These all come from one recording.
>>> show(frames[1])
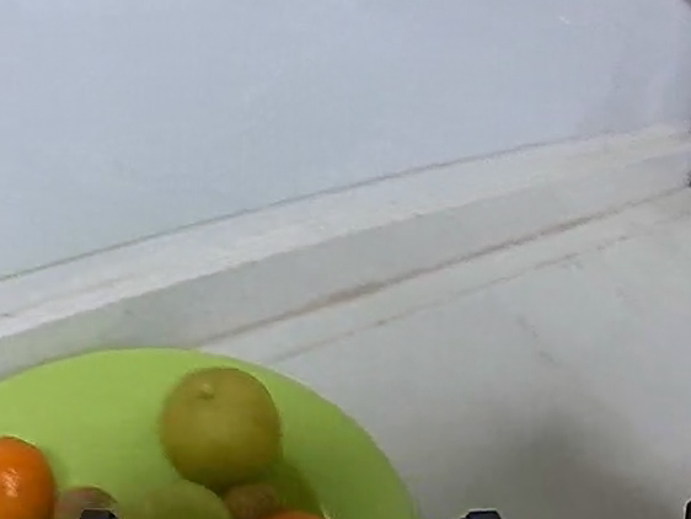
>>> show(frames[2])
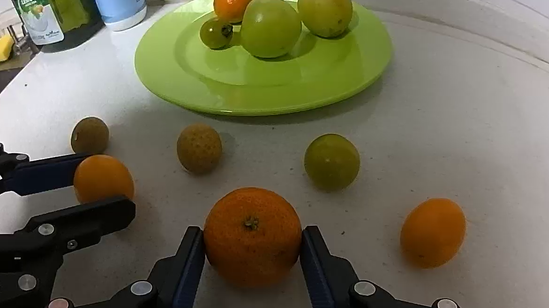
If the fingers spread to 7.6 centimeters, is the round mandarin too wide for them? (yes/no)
no
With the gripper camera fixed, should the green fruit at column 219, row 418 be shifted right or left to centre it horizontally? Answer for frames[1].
right
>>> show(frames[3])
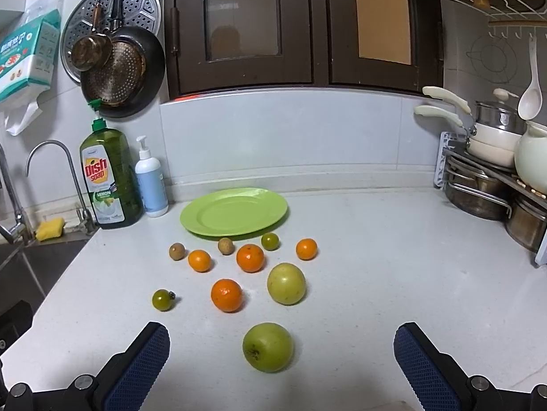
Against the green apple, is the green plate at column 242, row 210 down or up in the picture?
up
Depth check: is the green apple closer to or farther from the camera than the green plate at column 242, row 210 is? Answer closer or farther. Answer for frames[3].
closer
